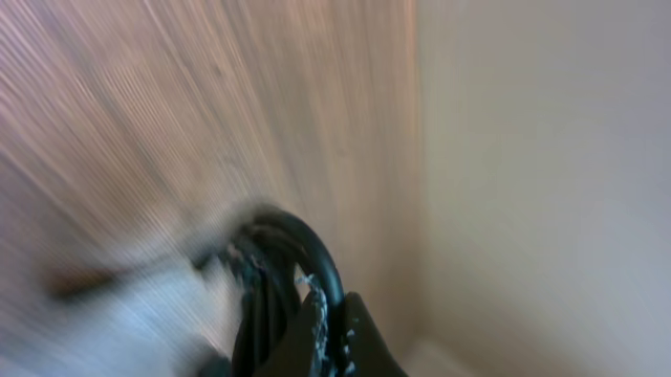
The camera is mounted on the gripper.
What distance separates the point at (42,125) from the camera? A rough figure will do.
=> Roughly 7 in.
From the camera, how far is the point at (560,94)? A rough figure will do.
=> 14 in or so.
Give the depth of the point at (493,283) relative to the camera. A rough figure will do.
=> Somewhere near 24 in.
Is the point at (502,348) more distant from the camera than 10 in? Yes or no?
=> yes
How far off is the point at (115,136) from whoever took this picture? A rough figure will do.
=> 8 in from the camera.
is the camera less than 13 in away from the point at (190,147)
Yes or no?
=> yes
If you stretched a string from the point at (560,94) straight to the point at (502,348), how long would it be? A rough figure will do.
=> My estimate is 23 in.
camera to the point at (481,127) distance pls
A rough figure will do.
=> Somewhere near 17 in.
